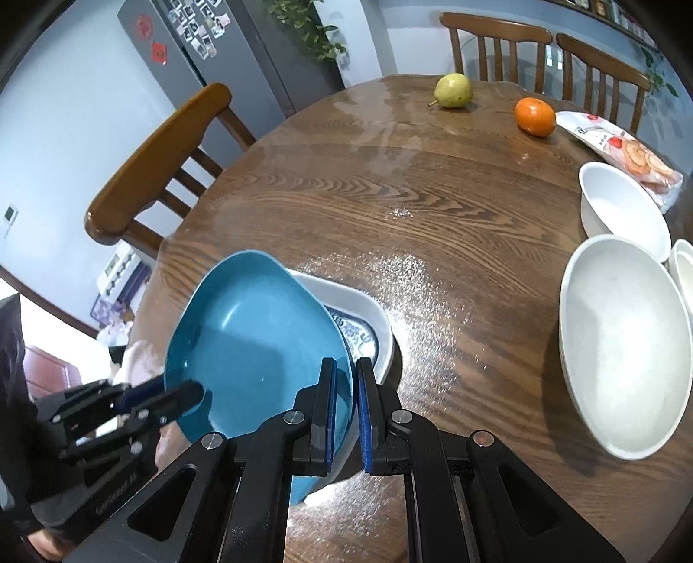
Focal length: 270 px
Question: Estimate depth: the surface at <239, 381>.
Answer: 14.5 cm.

Question: Say how far the surface at <239, 381> is from the surface at <178, 166>.
Answer: 46.7 cm.

Question: What's the distance from my viewpoint to the surface at <157, 406>?
Answer: 11.7 cm.

Question: The surface at <356, 304> from the surface at <257, 131>, distance?
Answer: 129.5 cm.

Question: Tell me if the surface at <388, 468> is nearer to the camera than 4 cm. Answer yes or no.
Answer: No.

Question: What is the depth separation between the surface at <178, 166> and the surface at <257, 131>, the farther of the two?
Answer: 68.7 cm.

Question: The surface at <545, 441> closer than 5 cm to the lens? Answer yes or no.
Answer: No.

